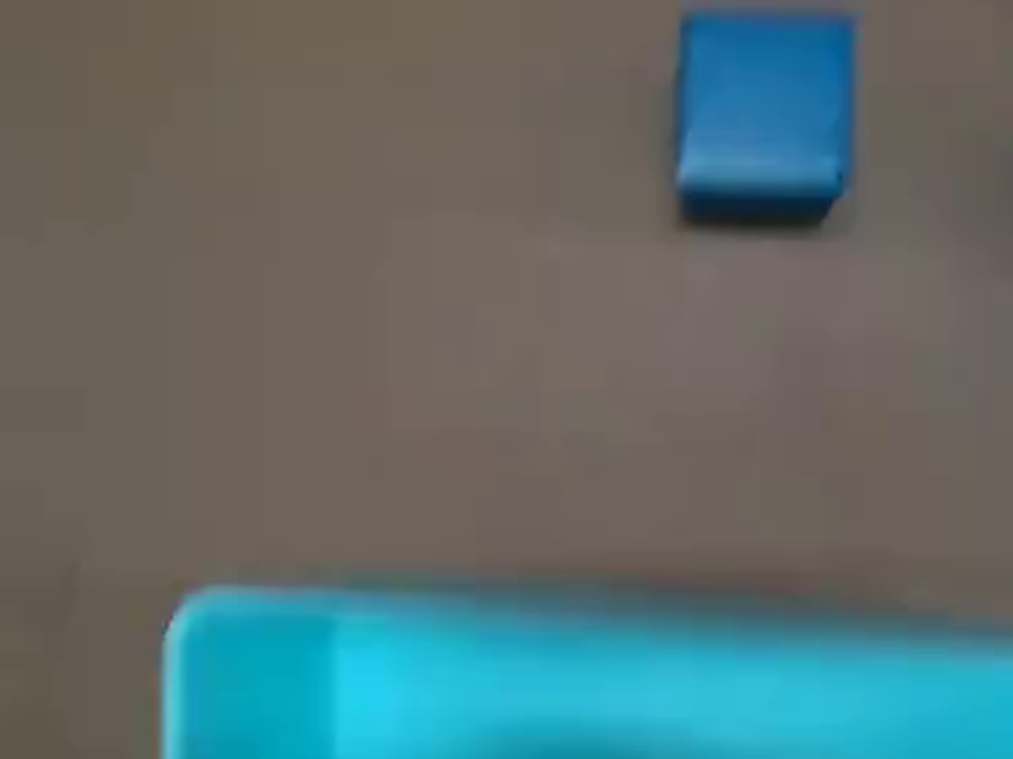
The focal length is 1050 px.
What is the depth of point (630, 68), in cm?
34.2
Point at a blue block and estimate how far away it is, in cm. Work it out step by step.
Pixel: (765, 74)
Edges: (764, 12), (764, 217)
Size in the image = 217 - 12 = 205 px
Actual size ≈ 5.8 cm
Depth = focal length × actual size / size in the image = 1050 × 5.8 / 205 = 29.7 cm
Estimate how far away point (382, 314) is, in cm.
35.2
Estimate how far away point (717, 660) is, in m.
0.36
